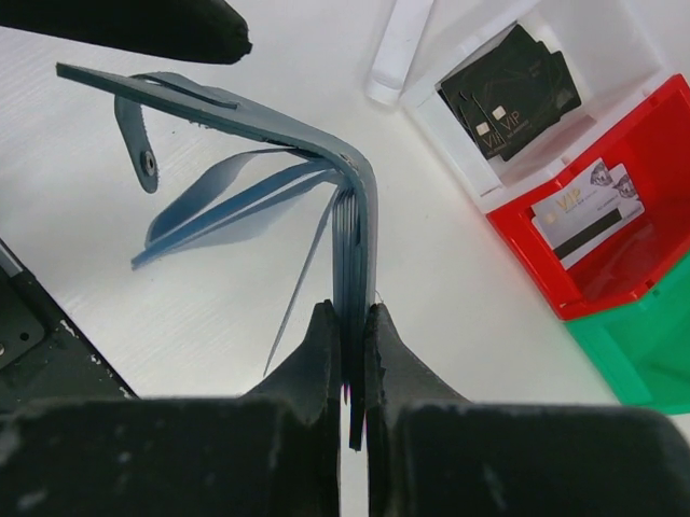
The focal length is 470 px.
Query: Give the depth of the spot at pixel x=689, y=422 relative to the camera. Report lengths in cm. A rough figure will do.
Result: 46 centimetres
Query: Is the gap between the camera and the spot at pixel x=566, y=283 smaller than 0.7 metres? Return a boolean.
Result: True
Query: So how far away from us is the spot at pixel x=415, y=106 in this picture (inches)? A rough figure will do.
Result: 14 inches
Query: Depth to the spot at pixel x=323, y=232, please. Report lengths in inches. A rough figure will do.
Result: 16 inches
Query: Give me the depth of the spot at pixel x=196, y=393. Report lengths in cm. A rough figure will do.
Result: 39 centimetres
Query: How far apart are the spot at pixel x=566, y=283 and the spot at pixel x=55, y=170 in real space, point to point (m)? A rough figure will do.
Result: 0.42 metres
